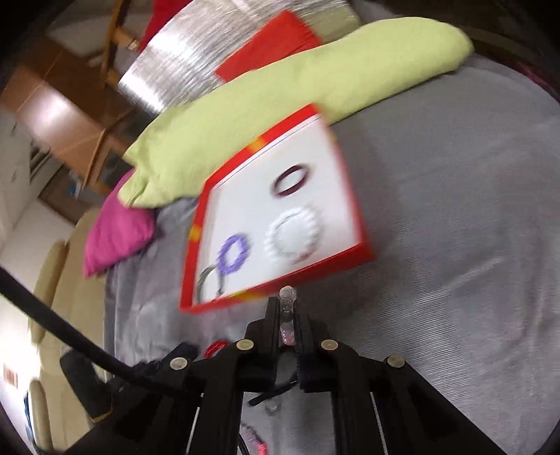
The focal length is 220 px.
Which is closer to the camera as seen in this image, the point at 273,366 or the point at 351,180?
the point at 273,366

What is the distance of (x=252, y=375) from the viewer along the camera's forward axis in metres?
0.068

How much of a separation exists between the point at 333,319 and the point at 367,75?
326 millimetres

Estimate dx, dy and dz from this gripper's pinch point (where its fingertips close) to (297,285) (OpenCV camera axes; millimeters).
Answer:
(11, -2, 64)

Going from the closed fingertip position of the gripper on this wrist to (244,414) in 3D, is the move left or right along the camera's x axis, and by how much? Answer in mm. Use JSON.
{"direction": "left", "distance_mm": 40}

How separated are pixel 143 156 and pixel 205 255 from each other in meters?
0.332

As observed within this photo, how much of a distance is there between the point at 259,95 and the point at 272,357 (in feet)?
1.206

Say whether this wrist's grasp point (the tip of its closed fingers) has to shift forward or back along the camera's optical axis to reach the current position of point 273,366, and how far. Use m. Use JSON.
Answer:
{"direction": "back", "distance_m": 0.057}

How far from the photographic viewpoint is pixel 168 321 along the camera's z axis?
32.6 centimetres

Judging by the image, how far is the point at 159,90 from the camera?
2.178 feet

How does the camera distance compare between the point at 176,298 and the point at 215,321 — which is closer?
the point at 215,321

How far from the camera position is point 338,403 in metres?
0.052

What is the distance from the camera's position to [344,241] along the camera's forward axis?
0.597 feet

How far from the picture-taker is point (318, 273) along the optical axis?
174mm

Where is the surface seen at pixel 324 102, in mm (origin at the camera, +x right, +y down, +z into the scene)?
(62, -220, 270)

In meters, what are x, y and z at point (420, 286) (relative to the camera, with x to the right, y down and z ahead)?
(0.097, 0.028, 0.129)

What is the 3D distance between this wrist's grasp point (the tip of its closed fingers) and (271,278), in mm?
92

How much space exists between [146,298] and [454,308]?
1.887ft

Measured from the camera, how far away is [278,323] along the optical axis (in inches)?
3.91

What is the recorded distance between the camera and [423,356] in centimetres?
10.6

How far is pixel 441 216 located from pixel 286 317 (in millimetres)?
144

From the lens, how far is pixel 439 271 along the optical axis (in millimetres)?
124

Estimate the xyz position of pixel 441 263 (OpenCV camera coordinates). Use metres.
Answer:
(0.115, 0.012, 0.126)

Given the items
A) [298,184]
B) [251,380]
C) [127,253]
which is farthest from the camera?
[127,253]

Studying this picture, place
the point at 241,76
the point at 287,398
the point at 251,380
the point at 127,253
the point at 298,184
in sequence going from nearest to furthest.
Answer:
1. the point at 251,380
2. the point at 287,398
3. the point at 298,184
4. the point at 241,76
5. the point at 127,253

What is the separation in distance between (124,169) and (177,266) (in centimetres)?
80.9

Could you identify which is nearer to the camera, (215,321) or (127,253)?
(215,321)
